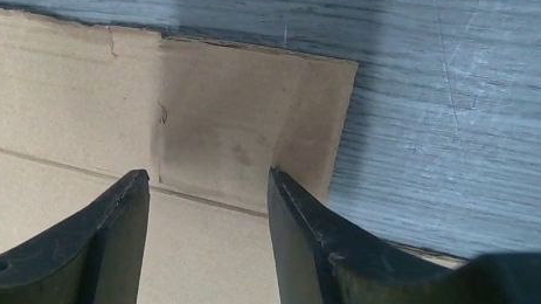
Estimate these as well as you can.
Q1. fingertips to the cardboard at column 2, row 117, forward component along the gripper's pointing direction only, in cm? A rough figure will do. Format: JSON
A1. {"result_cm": 3}

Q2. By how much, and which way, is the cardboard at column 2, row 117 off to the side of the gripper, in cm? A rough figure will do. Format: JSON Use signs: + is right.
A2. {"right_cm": -8}

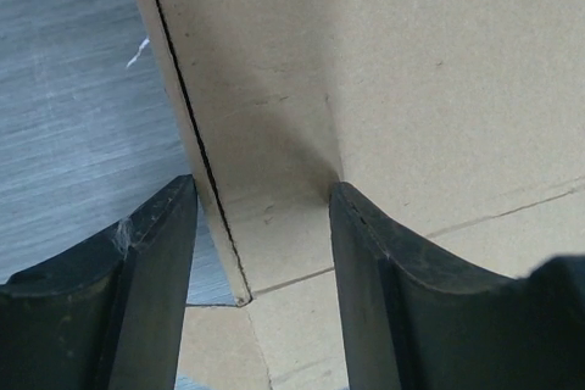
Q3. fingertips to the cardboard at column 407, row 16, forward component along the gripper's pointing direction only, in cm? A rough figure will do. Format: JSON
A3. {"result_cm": 6}

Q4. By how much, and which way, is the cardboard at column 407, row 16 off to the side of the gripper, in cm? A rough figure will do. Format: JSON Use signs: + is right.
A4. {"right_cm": 6}

